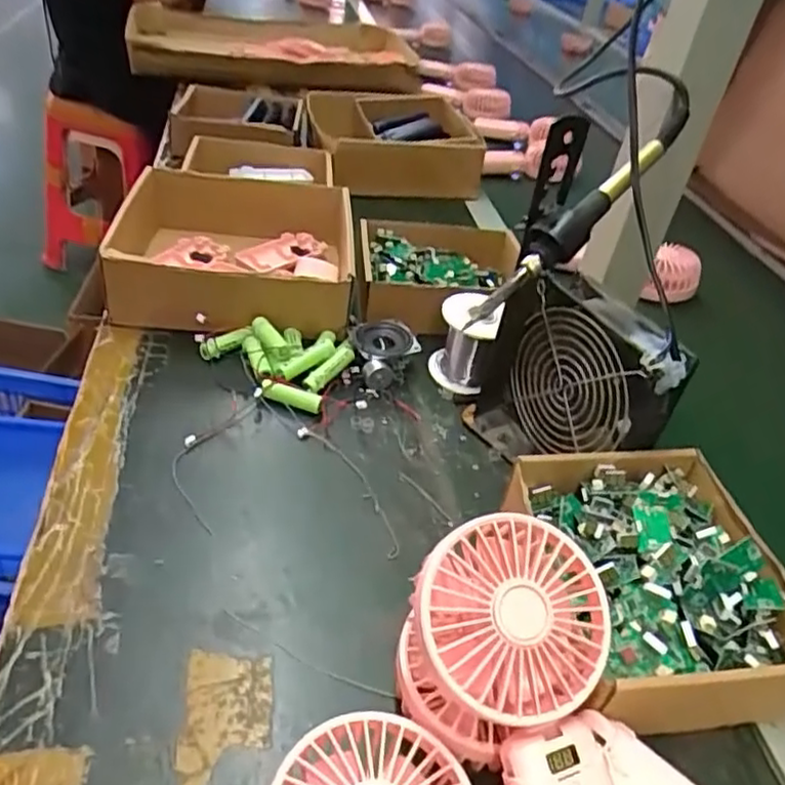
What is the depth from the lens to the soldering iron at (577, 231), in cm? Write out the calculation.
Edge pixels: (463, 330), (657, 137)
Real size across the line of sight ~ 17.8 cm
Size in pixels = sqrt((657 - 463)**2 + (330 - 137)**2) = 274 px
Focal length ~ 690 px
Depth = focal length * real size / size in pixels = 690 * 17.8 / 274 = 44.8 cm
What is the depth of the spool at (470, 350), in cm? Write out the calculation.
Edge pixels: (476, 292), (451, 392)
Real size across the line of sight ~ 8.8 cm
Size in pixels = sqrt((476 - 451)**2 + (392 - 292)**2) = 103 px
Depth = focal length * real size / size in pixels = 690 * 8.8 / 103 = 59.0 cm
